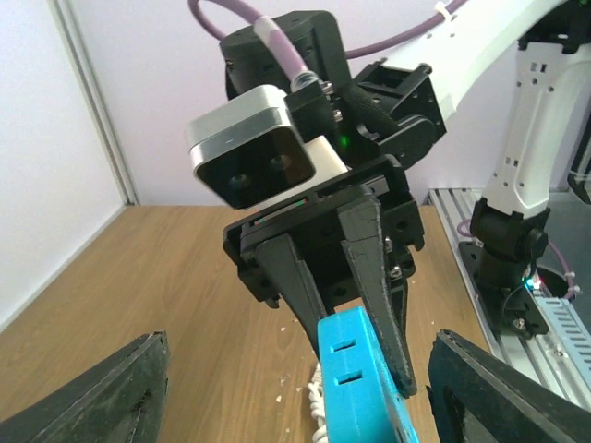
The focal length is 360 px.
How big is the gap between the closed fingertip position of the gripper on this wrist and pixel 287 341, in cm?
42.0

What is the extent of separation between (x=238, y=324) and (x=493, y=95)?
63.4 centimetres

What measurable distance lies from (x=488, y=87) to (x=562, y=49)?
14.52 inches

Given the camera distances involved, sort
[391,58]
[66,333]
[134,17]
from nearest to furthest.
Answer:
1. [391,58]
2. [66,333]
3. [134,17]

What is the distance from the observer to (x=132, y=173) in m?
0.89

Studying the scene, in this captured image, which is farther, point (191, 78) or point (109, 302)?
point (191, 78)

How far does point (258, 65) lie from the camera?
0.20 meters

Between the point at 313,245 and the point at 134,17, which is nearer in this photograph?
the point at 313,245

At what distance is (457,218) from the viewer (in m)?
0.72

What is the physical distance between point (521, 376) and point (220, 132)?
115 millimetres

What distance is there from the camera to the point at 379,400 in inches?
3.55

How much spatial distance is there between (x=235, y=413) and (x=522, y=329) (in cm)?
38.1

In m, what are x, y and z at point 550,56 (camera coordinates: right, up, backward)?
(0.255, 0.168, -0.356)

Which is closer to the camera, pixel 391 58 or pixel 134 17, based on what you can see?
pixel 391 58

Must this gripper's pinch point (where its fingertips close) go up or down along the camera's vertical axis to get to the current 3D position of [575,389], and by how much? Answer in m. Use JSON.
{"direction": "down", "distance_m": 0.153}

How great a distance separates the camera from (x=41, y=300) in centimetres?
60.3

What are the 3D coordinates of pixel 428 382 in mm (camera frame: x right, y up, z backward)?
(160, -188, -429)

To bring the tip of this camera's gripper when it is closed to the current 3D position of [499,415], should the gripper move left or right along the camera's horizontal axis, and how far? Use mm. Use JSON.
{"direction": "right", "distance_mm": 35}

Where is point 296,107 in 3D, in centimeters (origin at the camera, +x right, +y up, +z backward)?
(0.1, 4.5, -13.8)

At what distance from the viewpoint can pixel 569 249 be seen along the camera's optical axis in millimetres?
611

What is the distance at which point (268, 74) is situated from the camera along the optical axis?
208 mm

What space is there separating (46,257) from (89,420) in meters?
0.74

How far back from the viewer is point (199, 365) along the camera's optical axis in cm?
47.3

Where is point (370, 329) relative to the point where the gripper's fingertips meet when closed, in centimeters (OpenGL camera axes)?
(2.5, -0.1, -2.8)

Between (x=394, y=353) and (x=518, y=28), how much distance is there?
30.2cm

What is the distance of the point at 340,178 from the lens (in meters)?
0.19

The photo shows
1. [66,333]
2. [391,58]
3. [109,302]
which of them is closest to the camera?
[391,58]
